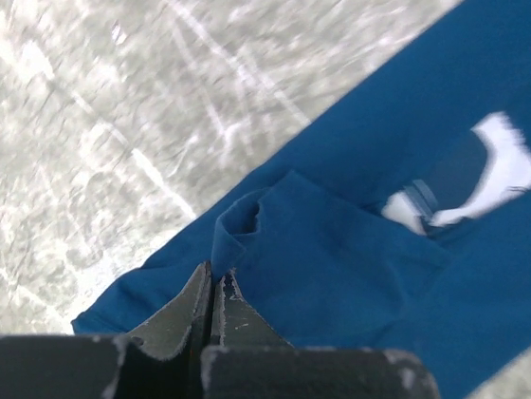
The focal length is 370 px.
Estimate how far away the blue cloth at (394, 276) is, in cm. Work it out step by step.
Actual span ≈ 22.7 cm
Edge pixels: (287, 143), (480, 383)
Apparent span = √((480 - 287)² + (383 - 143)²) = 308 px
Distance from the camera = focal length × actual span / apparent span = 370 × 22.7 / 308 = 27.3 cm
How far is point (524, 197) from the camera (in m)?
0.273
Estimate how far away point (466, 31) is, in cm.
26.8
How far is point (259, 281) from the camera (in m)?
0.257
